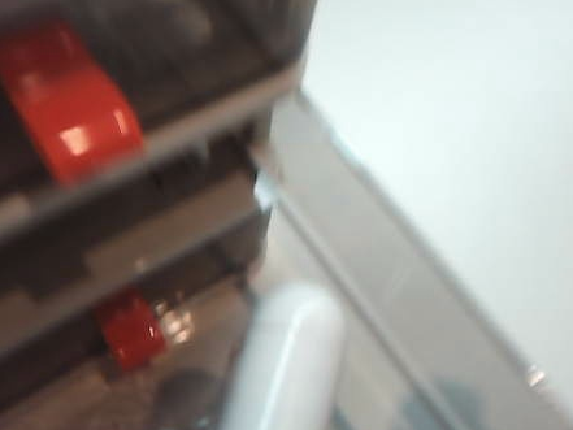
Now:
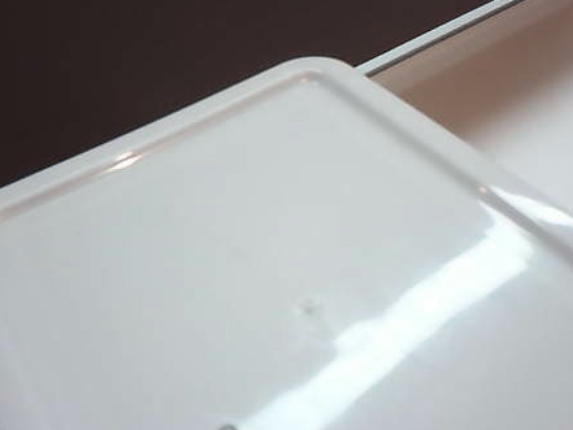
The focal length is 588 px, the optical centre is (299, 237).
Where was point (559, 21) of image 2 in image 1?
out of view
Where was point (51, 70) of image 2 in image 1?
out of view
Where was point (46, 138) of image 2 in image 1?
out of view
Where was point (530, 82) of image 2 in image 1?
out of view
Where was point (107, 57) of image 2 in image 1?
out of view
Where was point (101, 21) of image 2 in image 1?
out of view
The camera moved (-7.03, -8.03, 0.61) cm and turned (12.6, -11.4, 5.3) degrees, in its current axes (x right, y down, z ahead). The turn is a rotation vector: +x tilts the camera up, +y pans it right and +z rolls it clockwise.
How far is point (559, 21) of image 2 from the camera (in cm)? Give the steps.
Same point in image 1: out of view, so can't triangulate
Estimated depth ~ 48.3 cm
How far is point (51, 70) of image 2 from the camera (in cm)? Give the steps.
Same point in image 1: out of view, so can't triangulate
Estimated depth ~ 28.2 cm
